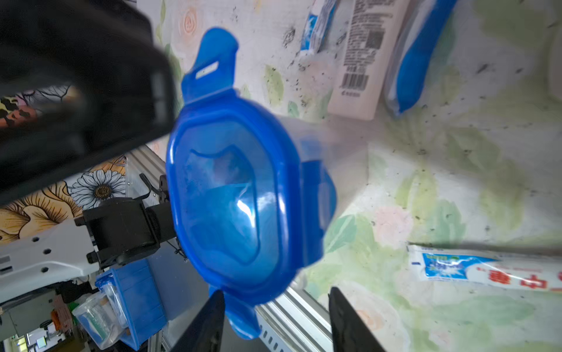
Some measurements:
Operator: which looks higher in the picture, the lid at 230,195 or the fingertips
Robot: In the picture, the lid at 230,195 appears higher than the fingertips.
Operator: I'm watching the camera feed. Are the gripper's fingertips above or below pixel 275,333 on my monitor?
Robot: The gripper's fingertips appear above pixel 275,333 in the image.
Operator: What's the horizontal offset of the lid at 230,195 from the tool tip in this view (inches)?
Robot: Roughly 0.7 inches to the left.
